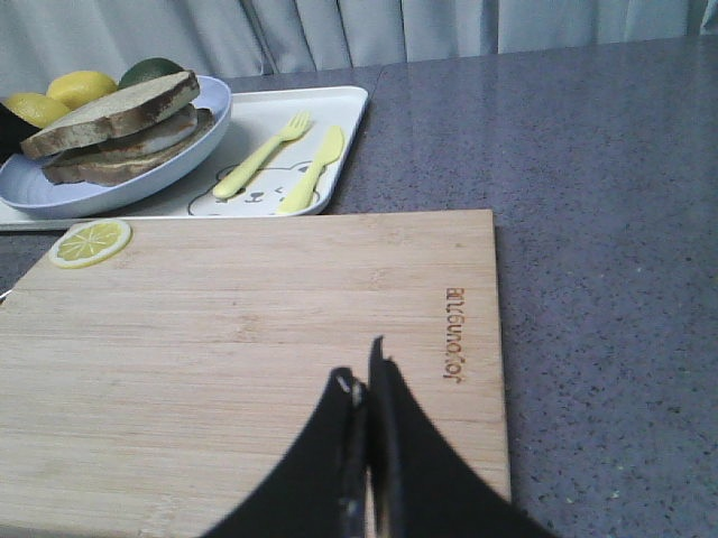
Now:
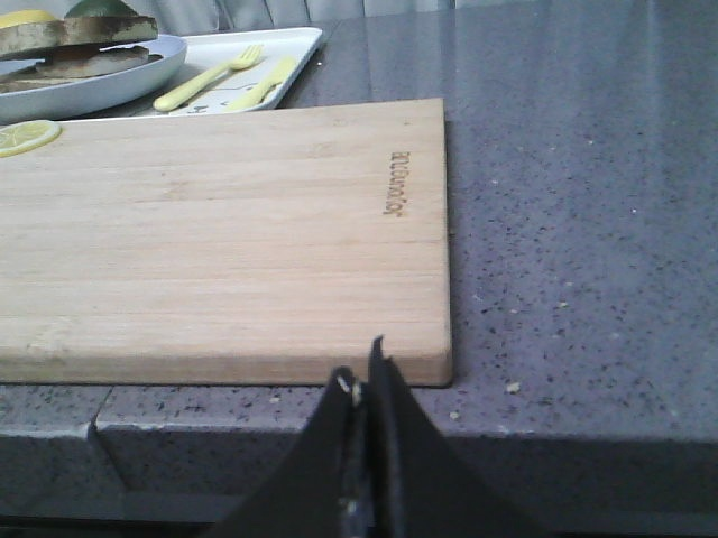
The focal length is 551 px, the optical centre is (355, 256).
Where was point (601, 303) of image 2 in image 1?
[651, 495]
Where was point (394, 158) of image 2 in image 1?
[449, 297]
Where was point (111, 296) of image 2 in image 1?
[205, 471]
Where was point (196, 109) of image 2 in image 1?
[253, 196]
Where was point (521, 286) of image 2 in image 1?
[575, 467]
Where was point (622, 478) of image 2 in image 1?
out of view
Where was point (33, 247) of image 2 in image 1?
[127, 397]
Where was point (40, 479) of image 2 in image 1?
out of view
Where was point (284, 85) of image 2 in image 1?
[336, 172]
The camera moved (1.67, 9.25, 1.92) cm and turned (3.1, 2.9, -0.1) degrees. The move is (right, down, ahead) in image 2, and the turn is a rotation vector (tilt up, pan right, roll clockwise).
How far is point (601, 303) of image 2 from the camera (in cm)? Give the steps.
Same point in image 1: (651, 495)
Lens distortion: small
Corrected for the turn = (651, 495) rotated by (-3.1, -2.9, 0.1) degrees = (622, 525)
Parallax in y = 525 - 303 = 222 px
Pixels from centre = 525 - 256 = 269 px
Depth = (focal length * move down - pixels from centre * move ahead) / parallax = (551 * 9.25 - 269 * 1.92) / 222 = (5096.75 - 516.48) / 222 = 4580.27 / 222 = 20.6 cm
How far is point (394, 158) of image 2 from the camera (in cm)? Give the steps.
Same point in image 1: (449, 297)
Lens distortion: small
Corrected for the turn = (449, 297) rotated by (-3.1, -2.9, 0.1) degrees = (421, 327)
Parallax in y = 327 - 158 = 169 px
Pixels from centre = 327 - 256 = 71 px
Depth = (focal length * move down - pixels from centre * move ahead) / parallax = (551 * 9.25 - 71 * 1.92) / 169 = (5096.75 - 136.32) / 169 = 4960.43 / 169 = 29.4 cm
